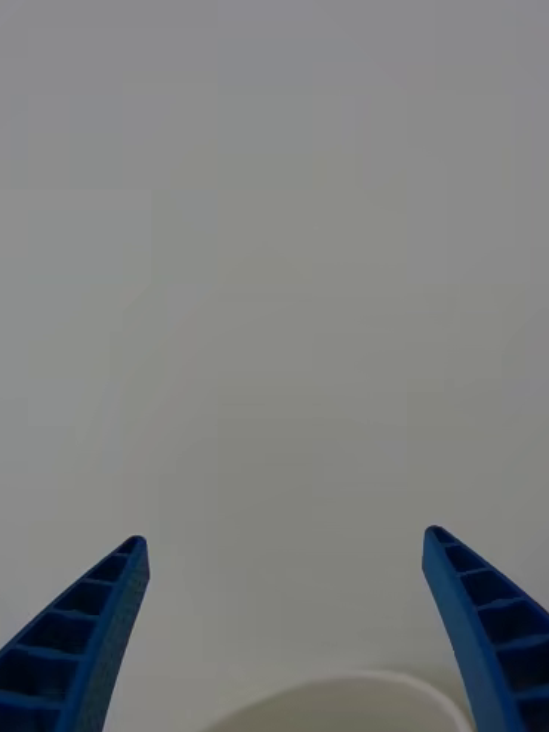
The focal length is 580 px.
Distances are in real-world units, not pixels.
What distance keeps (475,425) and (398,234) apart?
11.0 cm

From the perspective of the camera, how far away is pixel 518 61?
11.87 inches

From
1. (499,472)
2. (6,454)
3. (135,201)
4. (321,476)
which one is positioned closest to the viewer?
(499,472)

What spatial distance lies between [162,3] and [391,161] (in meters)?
0.188

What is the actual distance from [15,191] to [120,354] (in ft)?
0.456

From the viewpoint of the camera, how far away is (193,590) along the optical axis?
0.377 metres

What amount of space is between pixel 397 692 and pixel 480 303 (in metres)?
0.215

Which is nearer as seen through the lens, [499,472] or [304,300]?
[499,472]

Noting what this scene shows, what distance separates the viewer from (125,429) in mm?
381

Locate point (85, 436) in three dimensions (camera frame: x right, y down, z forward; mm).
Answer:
(-127, 48, 392)

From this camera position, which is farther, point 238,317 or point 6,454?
point 6,454

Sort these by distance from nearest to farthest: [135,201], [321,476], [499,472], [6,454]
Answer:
[499,472] < [321,476] < [135,201] < [6,454]

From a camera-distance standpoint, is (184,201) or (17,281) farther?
(17,281)

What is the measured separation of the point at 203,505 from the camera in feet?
1.200

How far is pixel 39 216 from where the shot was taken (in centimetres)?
39.6

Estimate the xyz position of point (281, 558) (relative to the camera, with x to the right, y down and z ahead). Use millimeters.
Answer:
(5, 117, 349)

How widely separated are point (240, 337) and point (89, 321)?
110 millimetres

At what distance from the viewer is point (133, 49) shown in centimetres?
37.7

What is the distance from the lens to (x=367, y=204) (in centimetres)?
31.9

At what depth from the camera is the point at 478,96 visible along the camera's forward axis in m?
0.305

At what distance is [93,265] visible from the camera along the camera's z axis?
38.1cm

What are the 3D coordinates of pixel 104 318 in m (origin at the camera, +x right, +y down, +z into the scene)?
(-0.111, -0.031, 0.381)

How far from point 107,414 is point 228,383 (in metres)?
0.093
